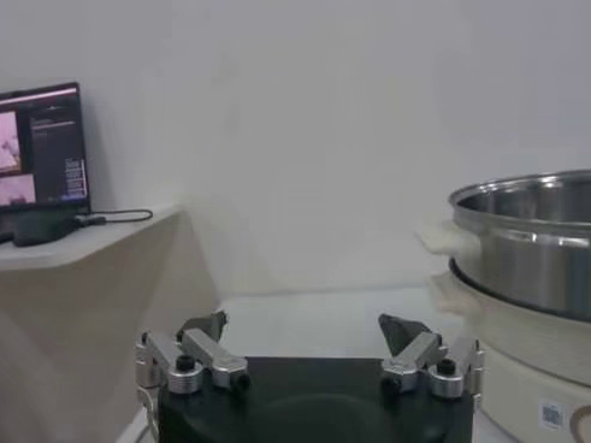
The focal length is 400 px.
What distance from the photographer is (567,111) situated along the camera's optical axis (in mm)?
671

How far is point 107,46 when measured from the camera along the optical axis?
79.8 centimetres

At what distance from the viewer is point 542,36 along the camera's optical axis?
661 millimetres

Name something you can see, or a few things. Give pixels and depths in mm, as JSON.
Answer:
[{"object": "laptop", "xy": [11, 157], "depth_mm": 838}, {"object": "steamer", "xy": [577, 242], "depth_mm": 287}]

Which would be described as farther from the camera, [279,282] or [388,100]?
[279,282]

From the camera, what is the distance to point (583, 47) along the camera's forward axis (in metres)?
0.652

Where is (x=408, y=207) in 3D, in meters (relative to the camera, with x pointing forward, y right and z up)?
(0.744, 0.211, 0.026)

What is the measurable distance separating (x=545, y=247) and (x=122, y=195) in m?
0.782

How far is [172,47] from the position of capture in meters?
0.775

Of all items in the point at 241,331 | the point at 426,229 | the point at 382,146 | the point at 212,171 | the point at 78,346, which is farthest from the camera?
the point at 78,346

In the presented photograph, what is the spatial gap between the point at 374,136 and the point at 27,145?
726 millimetres

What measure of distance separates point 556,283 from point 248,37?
2.164 ft

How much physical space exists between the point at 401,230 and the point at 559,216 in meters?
0.288

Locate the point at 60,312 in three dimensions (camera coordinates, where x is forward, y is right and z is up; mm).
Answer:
(910, -549, -212)

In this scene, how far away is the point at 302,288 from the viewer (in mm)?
800

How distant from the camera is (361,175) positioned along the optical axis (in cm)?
75.0

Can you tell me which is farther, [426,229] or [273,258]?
[273,258]

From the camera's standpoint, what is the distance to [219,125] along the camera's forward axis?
2.566 feet
